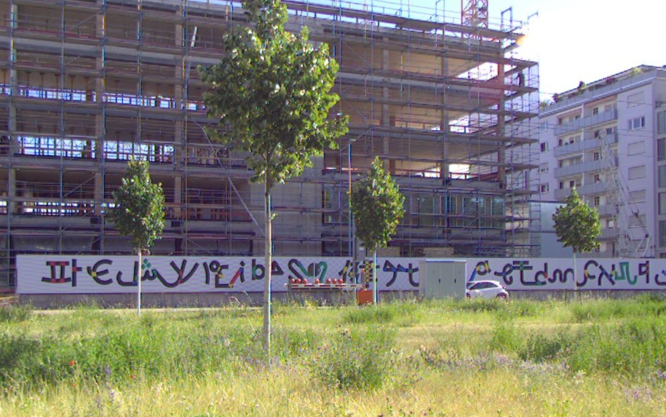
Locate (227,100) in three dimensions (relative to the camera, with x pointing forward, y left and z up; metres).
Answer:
(9.97, 1.60, 1.57)

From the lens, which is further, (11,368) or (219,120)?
(219,120)

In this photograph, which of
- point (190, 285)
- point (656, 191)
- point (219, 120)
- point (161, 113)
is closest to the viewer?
point (219, 120)

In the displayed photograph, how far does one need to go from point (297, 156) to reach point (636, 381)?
5457mm

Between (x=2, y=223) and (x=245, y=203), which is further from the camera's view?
(x=245, y=203)

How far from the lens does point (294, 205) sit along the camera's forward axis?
47067mm

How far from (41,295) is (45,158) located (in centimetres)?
1078

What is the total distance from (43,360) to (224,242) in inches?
1502

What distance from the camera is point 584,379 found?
6920mm

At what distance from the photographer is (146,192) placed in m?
23.6

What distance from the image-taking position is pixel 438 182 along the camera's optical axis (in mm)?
51803

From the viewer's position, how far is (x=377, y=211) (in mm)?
27012

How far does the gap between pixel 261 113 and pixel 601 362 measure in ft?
17.9

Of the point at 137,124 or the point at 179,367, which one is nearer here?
the point at 179,367

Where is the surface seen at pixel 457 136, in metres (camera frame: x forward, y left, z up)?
(55.09, -9.69, 5.46)

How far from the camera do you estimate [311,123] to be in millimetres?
9933

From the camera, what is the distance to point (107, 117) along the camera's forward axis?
148 feet

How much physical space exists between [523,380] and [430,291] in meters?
24.1

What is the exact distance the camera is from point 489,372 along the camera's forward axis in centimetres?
752

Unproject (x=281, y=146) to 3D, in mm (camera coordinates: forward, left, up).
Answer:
(9761, 782, 872)

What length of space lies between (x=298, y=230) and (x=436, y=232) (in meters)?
11.8

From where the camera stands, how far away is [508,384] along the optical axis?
7.35m

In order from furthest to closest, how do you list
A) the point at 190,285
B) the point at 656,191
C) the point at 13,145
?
1. the point at 656,191
2. the point at 13,145
3. the point at 190,285
